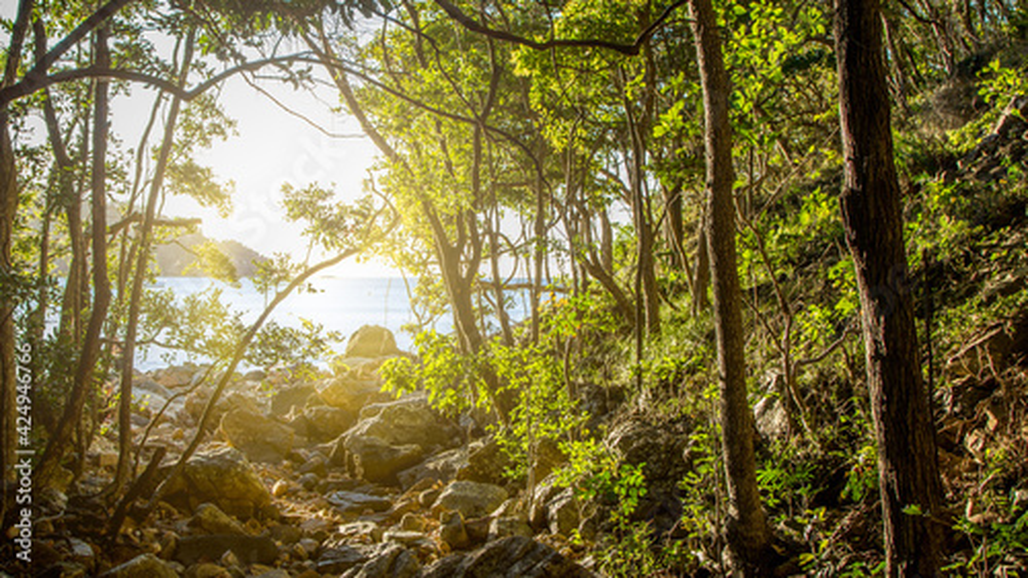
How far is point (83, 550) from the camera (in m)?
5.48
